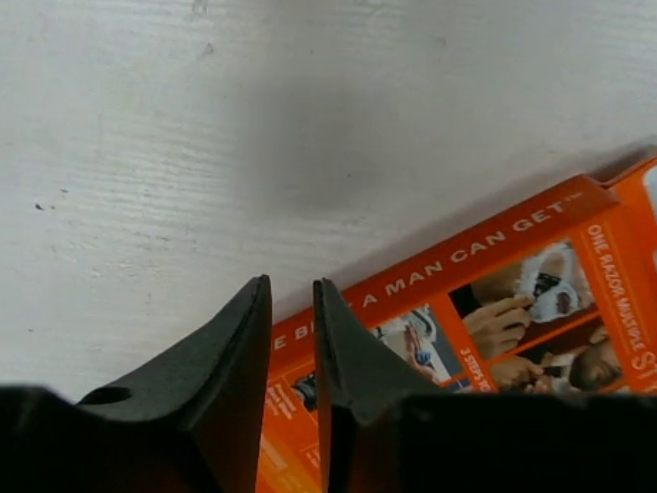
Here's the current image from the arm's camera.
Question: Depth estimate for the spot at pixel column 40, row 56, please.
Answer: 6.2 inches.

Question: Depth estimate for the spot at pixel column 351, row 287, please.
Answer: 7.7 inches.

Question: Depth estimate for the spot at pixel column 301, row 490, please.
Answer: 8.1 inches.

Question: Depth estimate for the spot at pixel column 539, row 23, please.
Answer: 6.3 inches.

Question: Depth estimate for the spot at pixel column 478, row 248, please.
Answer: 7.1 inches.

